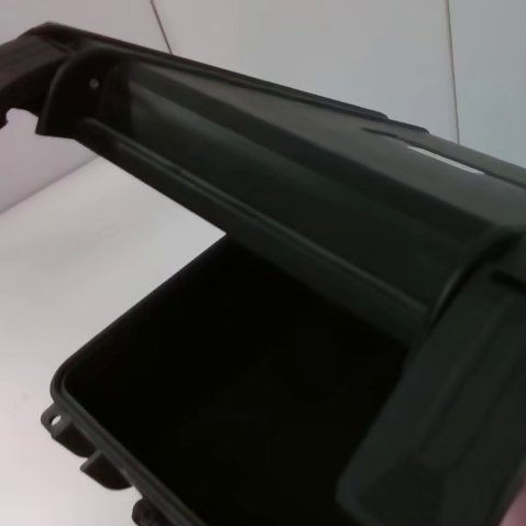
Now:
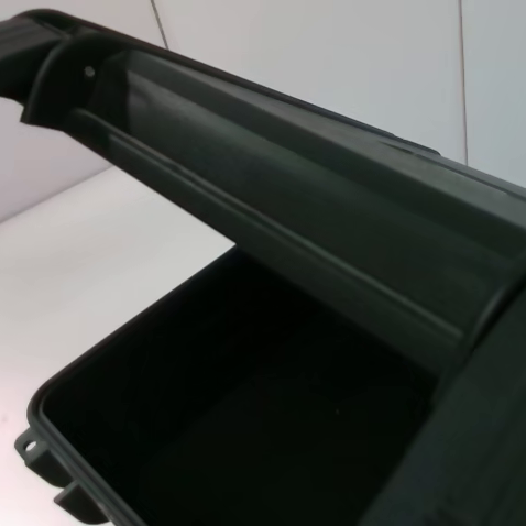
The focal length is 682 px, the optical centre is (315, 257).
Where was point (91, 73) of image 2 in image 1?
[96, 84]
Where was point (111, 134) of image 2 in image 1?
[118, 141]
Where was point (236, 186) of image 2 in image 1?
[231, 186]
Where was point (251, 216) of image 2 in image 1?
[246, 213]
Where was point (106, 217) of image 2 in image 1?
[108, 200]
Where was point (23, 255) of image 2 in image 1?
[31, 241]
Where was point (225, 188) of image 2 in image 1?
[222, 188]
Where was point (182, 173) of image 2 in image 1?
[183, 175]
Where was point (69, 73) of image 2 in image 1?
[77, 86]
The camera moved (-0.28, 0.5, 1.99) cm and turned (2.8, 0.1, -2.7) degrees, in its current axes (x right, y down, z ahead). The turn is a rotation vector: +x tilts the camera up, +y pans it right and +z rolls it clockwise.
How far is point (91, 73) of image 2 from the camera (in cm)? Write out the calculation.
In image 1: (96, 84)
Lens distortion: small
Without the rotation = (96, 84) rotated by (-2.8, -0.1, 2.7) degrees = (105, 109)
Parallax in y = 109 - 73 = 36 px
Pixels from centre = 109 - 257 = -148 px
Depth = (focal length × move down - pixels from centre × move ahead) / parallax = (682 × 0.5 - (-148) × 1.99) / 36 = (341 - (-294.52)) / 36 = 635.52 / 36 = 17.7 cm
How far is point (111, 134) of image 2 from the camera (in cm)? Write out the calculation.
In image 1: (118, 141)
Lens distortion: small
Without the rotation = (118, 141) rotated by (-2.8, -0.1, 2.7) degrees = (123, 166)
Parallax in y = 166 - 134 = 32 px
Pixels from centre = 166 - 257 = -91 px
Depth = (focal length × move down - pixels from centre × move ahead) / parallax = (682 × 0.5 - (-91) × 1.99) / 32 = (341 - (-181.09)) / 32 = 522.09 / 32 = 16.3 cm
